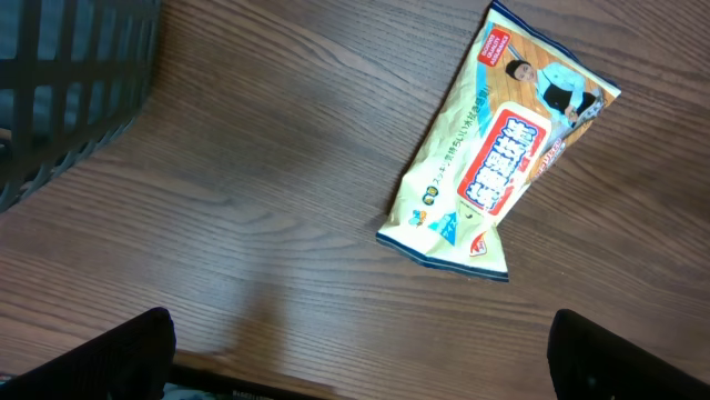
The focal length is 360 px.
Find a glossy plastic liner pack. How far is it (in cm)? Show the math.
Pixel: (526, 100)
Edges: (439, 268), (558, 44)
Size in the image = √((558 - 439)² + (268 - 44)²) = 254 px
Actual size ≈ 22.7 cm
Depth = focal length · actual size / size in the image = 360 · 22.7 / 254 = 32.2 cm
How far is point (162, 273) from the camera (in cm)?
34.8
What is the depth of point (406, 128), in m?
0.332
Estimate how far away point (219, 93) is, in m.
0.302
